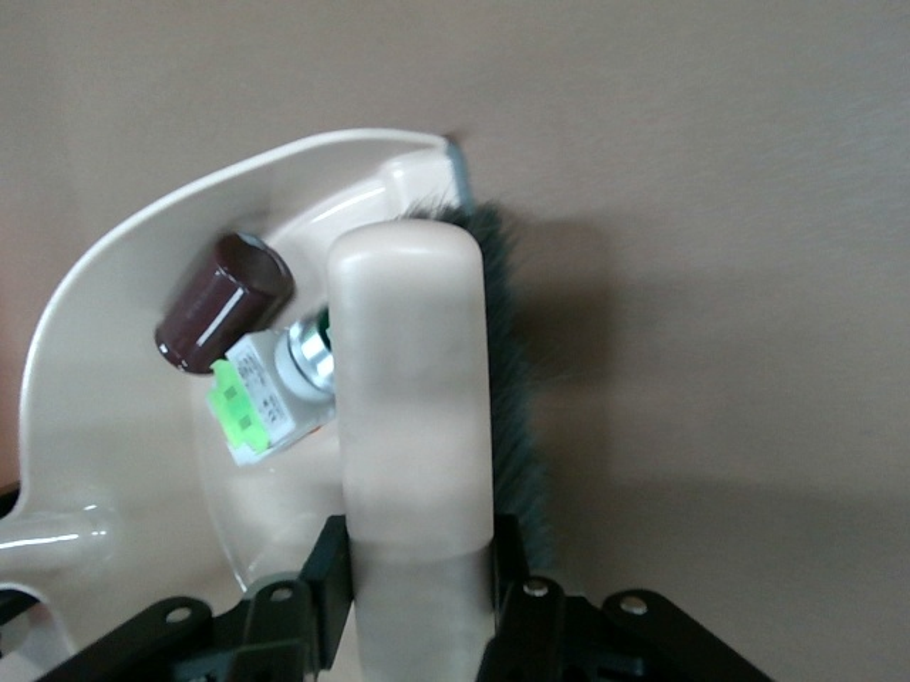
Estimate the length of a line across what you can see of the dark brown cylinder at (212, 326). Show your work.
Physical span: about 5.5 cm
Edge pixels: (182, 369), (269, 248)
Span in the image = sqrt((269 - 182)^2 + (369 - 248)^2) = 149 px
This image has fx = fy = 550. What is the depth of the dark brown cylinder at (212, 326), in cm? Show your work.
Distance = focal length * physical span / span in the image = 550 * 5.5 / 149 = 20.3 cm
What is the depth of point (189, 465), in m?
0.231
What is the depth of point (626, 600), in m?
0.109
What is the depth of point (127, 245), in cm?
18.3
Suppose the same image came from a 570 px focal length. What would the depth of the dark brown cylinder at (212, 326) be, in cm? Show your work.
Distance = focal length * physical span / span in the image = 570 * 5.5 / 149 = 21.0 cm
